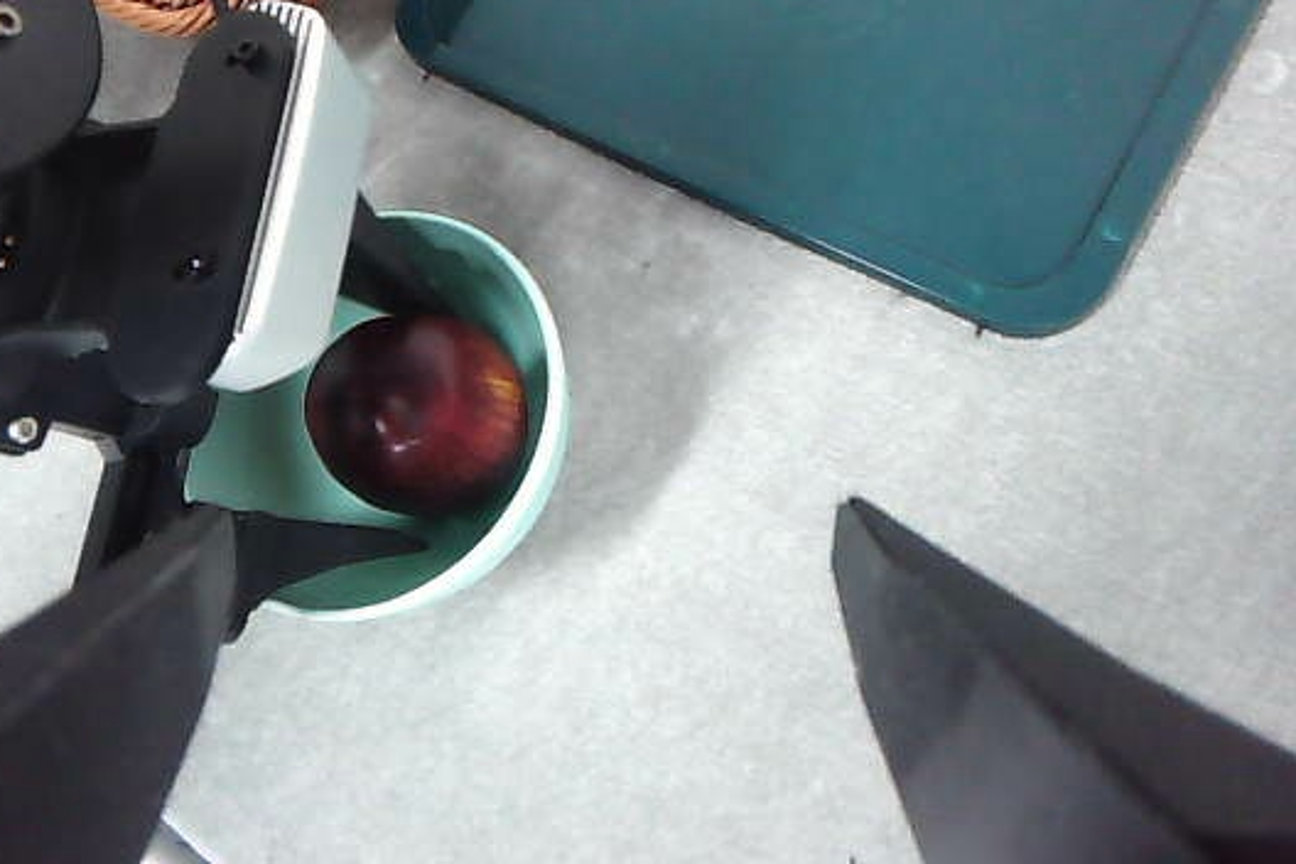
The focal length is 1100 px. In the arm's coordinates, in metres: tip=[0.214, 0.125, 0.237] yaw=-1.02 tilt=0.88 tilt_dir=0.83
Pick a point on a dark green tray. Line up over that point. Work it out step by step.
Dark green tray: at (833, 8)
Spot straight below the gripper: (772, 713)
Offset right in the picture ≈ 0.041 m
Offset up in the picture ≈ 0.224 m
Picture right, in the arm's axes = (cos(yaw), sin(yaw)) = (cos(-1.02), sin(-1.02)) = (0.523, -0.852)
Picture up, in the arm's axes = (-sin(yaw), cos(yaw)) = (0.852, 0.523)
Move = offset right × picture right + offset up × picture up = 0.041 × (0.523, -0.852) + 0.224 × (0.852, 0.523) = (0.212, 0.082) m
Goal = tip + move = (0.214, 0.125) + (0.212, 0.082) = (0.426, 0.207) m
Length of the move = √(0.212² + 0.082²) = 0.227 m
Lined up already (within 0.02 m)? 0.227 ≥ 0.02, so no
